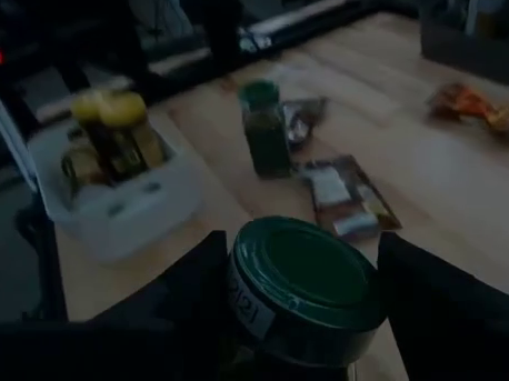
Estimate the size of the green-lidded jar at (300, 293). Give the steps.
Physical span ≈ 3.8 cm
Opposite edges: (230, 263), (377, 326)
Span in pixels = √((377 − 230)² + (326 − 263)²) = 160 px
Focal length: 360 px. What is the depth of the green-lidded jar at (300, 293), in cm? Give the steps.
Distance from the camera = focal length × physical span ÷ span in pixels = 360 × 3.8 ÷ 160 = 8.6 cm
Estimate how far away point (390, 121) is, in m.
0.478
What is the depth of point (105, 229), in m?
0.341
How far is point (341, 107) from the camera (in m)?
0.525
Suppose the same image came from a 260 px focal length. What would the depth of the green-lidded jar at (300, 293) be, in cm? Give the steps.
Distance from the camera = focal length × physical span ÷ span in pixels = 260 × 3.8 ÷ 160 = 6.2 cm
